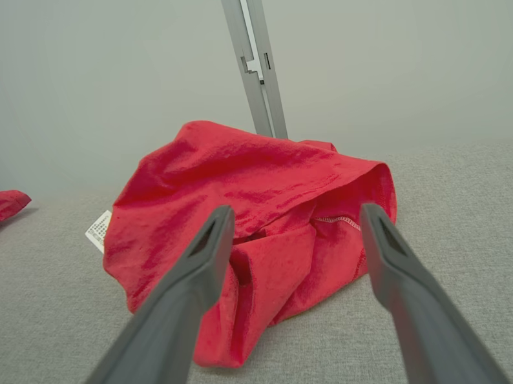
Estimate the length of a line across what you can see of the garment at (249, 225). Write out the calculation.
Real span ≈ 17.7 cm
Edge pixels: (179, 132), (310, 307)
Apparent span = √((310 − 179)² + (307 − 132)²) = 219 px
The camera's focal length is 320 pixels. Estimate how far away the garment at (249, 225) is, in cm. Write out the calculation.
Depth = focal length × real span ÷ apparent span = 320 × 17.7 ÷ 219 = 25.9 cm
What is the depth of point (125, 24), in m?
0.705
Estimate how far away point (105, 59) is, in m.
0.751
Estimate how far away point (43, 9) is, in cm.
71.1
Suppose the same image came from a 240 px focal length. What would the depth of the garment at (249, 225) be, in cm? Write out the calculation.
Depth = focal length × real span ÷ apparent span = 240 × 17.7 ÷ 219 = 19.4 cm
